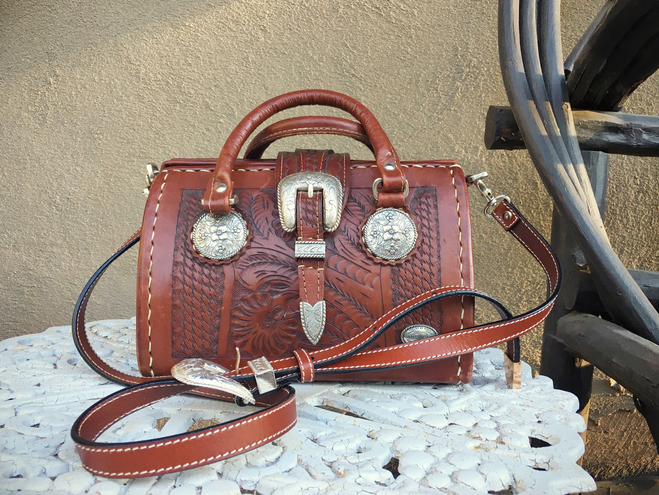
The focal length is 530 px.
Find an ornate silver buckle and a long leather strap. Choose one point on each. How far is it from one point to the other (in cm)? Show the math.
Ornate silver buckle: at (310, 187), depth: about 38.7 cm
Long leather strap: at (285, 373), depth: about 35.7 cm
Difference across the image: about 13.1 cm
Depth difference = 38.7 - 35.7 = 3.0 cm
Distance = sqrt(difference across the image^2 + depth difference^2) = sqrt(13.1^2 + 3.0^2) = 13.4 cm
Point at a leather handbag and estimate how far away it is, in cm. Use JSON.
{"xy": [295, 284], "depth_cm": 38.7}
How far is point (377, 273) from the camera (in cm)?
39.0
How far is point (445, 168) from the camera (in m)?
0.41
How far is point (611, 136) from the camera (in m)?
0.54
